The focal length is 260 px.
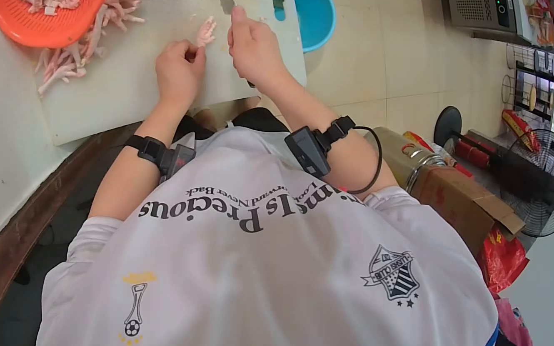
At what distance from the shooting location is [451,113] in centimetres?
190.1

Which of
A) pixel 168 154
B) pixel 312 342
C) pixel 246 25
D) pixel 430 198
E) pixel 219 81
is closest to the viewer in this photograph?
pixel 312 342

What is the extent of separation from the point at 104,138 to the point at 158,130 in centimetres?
56.7

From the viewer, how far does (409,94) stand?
1677 mm

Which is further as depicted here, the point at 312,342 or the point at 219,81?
the point at 219,81

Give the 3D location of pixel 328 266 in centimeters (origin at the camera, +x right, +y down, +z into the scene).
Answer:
(4.3, 7.4, 19.4)

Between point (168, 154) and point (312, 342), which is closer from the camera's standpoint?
point (312, 342)

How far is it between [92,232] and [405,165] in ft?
4.73

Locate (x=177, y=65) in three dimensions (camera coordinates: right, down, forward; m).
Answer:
(-0.155, -0.174, 0.363)

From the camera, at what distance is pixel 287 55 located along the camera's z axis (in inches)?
19.44

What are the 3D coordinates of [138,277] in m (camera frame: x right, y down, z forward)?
(-0.112, 0.090, 0.177)

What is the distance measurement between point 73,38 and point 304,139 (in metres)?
0.41

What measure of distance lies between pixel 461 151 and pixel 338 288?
8.349 feet

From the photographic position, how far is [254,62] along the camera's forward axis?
32.6cm

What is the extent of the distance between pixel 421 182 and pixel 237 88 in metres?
1.09

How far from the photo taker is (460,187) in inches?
38.70

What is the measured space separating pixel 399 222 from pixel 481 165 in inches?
87.58

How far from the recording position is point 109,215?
0.29 meters

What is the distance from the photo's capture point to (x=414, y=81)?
5.451 feet

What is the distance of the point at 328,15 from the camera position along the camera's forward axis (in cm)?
100.2

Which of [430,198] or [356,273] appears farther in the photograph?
[430,198]

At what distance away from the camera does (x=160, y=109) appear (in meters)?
0.36

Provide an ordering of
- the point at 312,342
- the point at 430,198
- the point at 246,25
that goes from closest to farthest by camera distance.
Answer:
the point at 312,342
the point at 246,25
the point at 430,198
